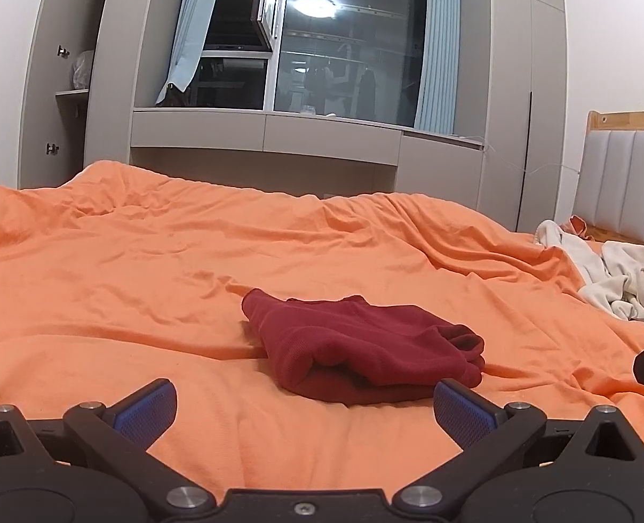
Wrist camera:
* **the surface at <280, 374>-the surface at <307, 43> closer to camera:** The surface at <280, 374>.
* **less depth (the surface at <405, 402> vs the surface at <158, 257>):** The surface at <405, 402>.
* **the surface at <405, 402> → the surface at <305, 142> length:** 167.5 cm.
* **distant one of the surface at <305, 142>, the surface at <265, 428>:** The surface at <305, 142>.
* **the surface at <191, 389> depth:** 23.9 cm.
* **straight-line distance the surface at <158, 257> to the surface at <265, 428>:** 62.5 cm.
